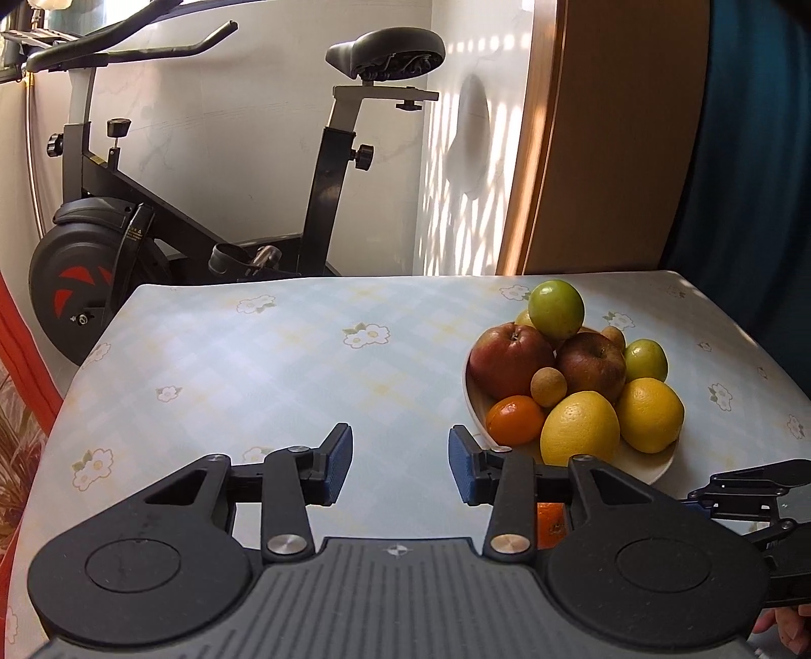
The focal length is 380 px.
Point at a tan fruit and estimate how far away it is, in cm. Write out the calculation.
Location: (547, 388)
Edges: (534, 400), (561, 373)
Span in pixels = sqrt((561 - 534)^2 + (400 - 373)^2) = 38 px
True span ≈ 2.6 cm
Depth = focal length * true span / span in pixels = 380 * 2.6 / 38 = 26.0 cm
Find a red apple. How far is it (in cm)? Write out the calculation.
Location: (505, 358)
Edges: (484, 390), (535, 328)
Span in pixels = sqrt((535 - 484)^2 + (390 - 328)^2) = 80 px
True span ≈ 6.2 cm
Depth = focal length * true span / span in pixels = 380 * 6.2 / 80 = 29.4 cm
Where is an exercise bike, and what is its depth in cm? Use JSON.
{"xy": [100, 252], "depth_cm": 61.7}
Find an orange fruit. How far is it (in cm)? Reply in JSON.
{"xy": [513, 422], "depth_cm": 24.9}
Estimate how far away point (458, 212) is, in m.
0.757
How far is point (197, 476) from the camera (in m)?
0.083
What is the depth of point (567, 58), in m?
0.330
